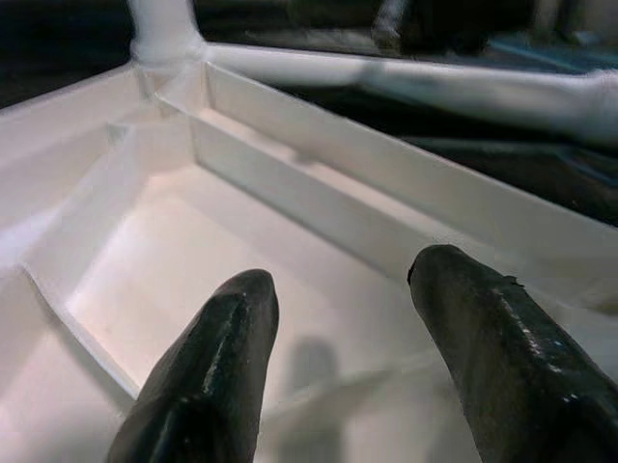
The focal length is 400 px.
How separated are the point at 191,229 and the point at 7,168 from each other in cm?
10.2

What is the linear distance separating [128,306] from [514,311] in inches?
5.75

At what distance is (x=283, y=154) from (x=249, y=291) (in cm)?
15.6

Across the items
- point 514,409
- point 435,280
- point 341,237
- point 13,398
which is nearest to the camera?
point 514,409

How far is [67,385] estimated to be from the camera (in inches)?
5.43

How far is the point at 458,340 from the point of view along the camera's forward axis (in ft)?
0.262

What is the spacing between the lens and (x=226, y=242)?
0.617ft

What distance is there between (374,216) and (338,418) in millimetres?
84

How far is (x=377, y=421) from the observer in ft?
0.421

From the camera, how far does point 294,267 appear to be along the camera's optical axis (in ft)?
0.582

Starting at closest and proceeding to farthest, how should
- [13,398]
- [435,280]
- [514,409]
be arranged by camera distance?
[514,409]
[435,280]
[13,398]

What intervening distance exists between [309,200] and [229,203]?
1.73 inches

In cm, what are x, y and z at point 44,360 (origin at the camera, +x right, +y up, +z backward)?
(-9.9, -4.4, -14.4)

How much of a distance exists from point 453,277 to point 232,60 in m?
0.230

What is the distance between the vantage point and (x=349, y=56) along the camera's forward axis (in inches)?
9.49

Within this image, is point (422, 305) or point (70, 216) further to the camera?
point (70, 216)

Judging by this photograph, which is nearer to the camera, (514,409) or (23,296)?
(514,409)

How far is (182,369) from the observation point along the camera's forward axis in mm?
62

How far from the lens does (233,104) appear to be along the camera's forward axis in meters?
0.244

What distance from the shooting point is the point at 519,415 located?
61 millimetres

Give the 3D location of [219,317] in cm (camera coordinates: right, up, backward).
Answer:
(-1.8, -1.4, -7.2)

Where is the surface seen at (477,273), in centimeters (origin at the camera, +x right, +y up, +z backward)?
(3.3, -0.7, -8.0)

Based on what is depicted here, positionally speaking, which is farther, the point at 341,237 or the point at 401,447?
the point at 341,237
